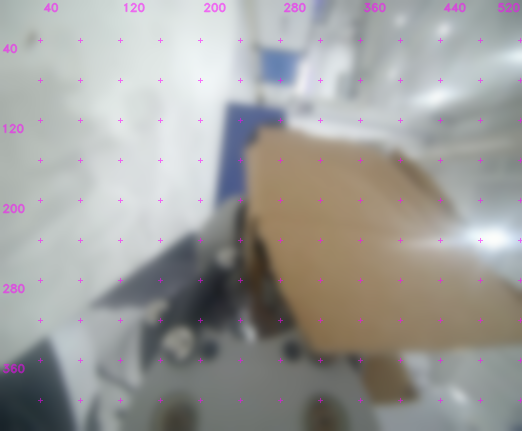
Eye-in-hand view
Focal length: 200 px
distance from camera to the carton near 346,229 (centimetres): 8.6
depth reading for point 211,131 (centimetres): 48.9
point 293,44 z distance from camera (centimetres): 369.4
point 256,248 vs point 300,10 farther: point 300,10
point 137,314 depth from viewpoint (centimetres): 148.0
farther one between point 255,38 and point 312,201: point 255,38
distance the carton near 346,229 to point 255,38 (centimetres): 505.5
